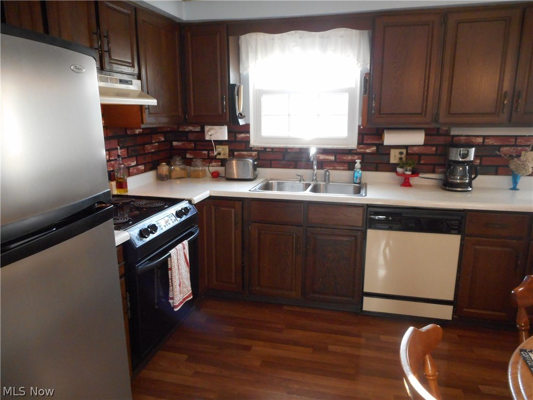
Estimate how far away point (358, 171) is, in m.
3.111
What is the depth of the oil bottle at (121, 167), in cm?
275.7
